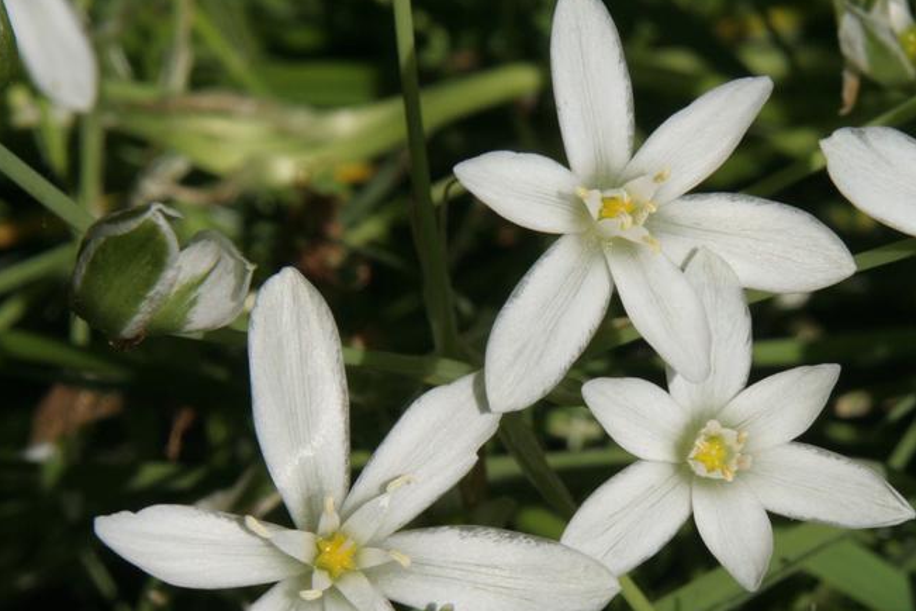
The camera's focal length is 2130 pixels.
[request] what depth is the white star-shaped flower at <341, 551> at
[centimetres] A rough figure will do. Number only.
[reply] 17
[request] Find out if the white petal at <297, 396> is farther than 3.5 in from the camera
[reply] yes
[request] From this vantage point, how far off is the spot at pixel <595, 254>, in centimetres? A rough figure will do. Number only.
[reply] 17
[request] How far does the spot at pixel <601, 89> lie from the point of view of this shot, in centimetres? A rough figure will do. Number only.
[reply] 17
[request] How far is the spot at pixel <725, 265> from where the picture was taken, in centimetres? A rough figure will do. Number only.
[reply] 17
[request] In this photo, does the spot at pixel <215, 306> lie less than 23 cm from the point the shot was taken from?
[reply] yes
